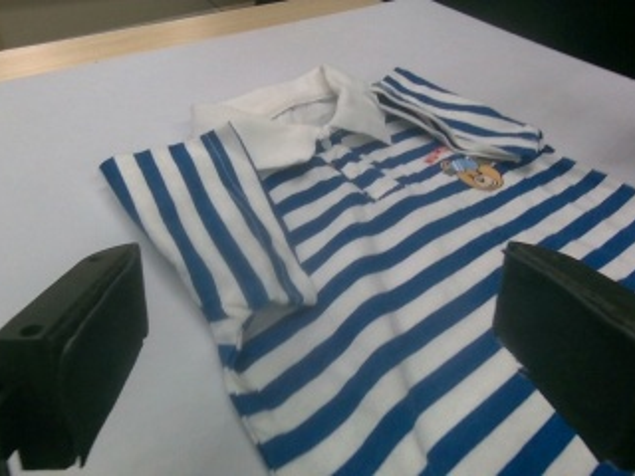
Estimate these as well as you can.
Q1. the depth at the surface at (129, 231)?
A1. around 19.9 centimetres

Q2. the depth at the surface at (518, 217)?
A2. around 25.0 centimetres

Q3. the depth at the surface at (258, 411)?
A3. around 15.0 centimetres

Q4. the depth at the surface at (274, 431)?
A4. around 14.6 centimetres

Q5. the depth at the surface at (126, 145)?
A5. around 24.3 centimetres

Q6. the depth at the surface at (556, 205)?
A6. around 26.3 centimetres

